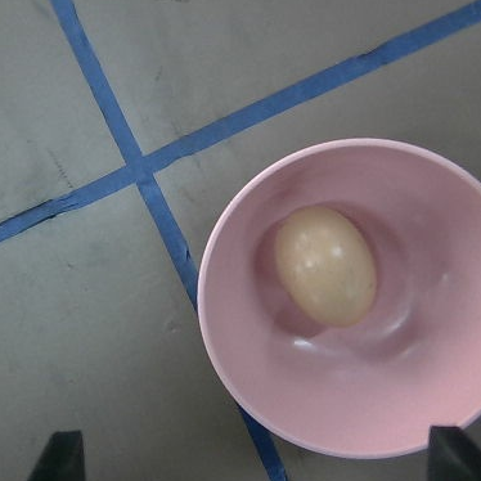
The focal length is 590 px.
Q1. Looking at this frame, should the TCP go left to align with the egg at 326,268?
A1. no

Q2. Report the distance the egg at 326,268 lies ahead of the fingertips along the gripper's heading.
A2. 4.3 in

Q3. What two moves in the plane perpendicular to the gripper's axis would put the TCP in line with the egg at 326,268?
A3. right 1.6 in / up 1.2 in

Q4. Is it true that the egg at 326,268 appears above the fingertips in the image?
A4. yes

